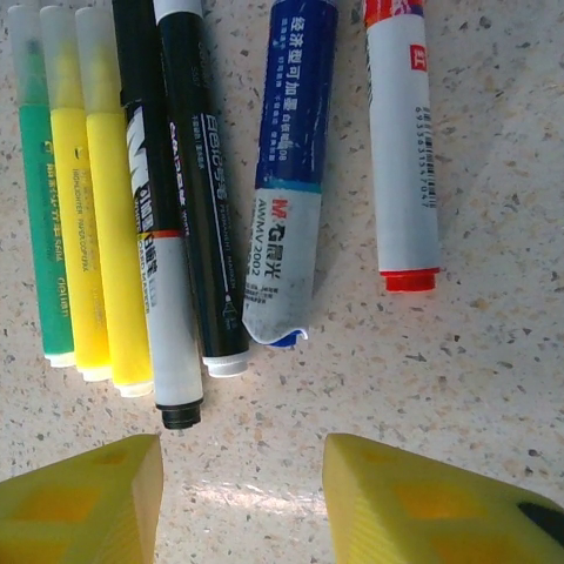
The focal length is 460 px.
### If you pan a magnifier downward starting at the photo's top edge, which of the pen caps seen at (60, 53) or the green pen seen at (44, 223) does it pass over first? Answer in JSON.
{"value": "the pen caps"}

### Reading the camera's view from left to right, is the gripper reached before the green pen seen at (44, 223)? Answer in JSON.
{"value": "no"}

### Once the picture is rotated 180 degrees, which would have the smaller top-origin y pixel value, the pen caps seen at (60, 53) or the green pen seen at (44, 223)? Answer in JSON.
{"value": "the green pen"}

